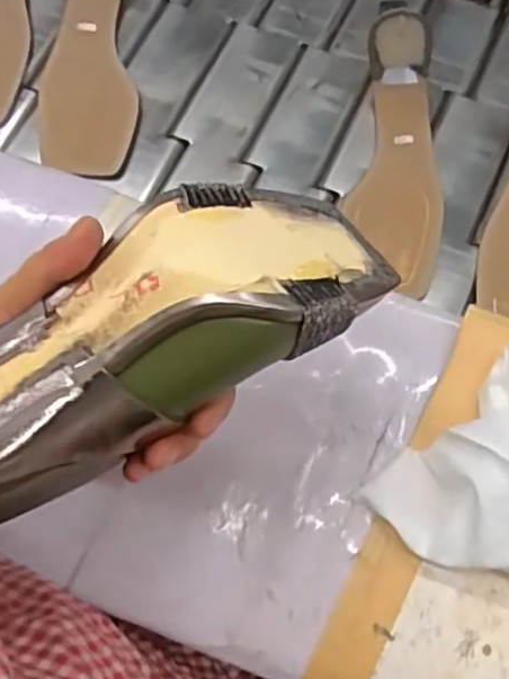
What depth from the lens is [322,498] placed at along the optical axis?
15.84 inches

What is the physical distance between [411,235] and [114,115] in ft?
0.833

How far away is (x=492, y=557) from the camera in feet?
1.147

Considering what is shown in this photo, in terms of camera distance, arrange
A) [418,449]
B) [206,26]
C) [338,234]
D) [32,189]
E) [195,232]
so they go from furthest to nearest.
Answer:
[206,26] > [32,189] > [418,449] > [338,234] > [195,232]

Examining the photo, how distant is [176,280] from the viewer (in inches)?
11.57

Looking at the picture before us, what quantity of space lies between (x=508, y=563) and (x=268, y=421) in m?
0.164

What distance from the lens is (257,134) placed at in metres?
0.581

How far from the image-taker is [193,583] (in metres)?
0.409

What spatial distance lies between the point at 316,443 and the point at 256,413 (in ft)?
0.144

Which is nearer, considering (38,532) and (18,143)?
(38,532)

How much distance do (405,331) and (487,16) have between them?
0.336m

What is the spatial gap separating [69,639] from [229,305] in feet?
0.558

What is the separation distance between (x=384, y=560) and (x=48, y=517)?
203 mm

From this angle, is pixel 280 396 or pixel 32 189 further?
pixel 32 189

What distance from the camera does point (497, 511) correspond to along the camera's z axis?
0.350m

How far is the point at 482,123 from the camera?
0.564 metres

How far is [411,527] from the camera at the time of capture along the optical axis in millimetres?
379

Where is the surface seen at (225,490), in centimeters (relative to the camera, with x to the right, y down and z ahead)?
(-1.6, 9.3, 42.6)

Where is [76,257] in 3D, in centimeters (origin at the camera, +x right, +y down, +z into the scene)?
(-7.2, -3.3, 30.8)

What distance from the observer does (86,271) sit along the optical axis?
307mm

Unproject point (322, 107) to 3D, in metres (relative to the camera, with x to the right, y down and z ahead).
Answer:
(0.059, -0.189, 0.583)

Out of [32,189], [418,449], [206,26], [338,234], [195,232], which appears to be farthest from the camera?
[206,26]

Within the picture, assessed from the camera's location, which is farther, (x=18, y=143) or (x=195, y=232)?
(x=18, y=143)
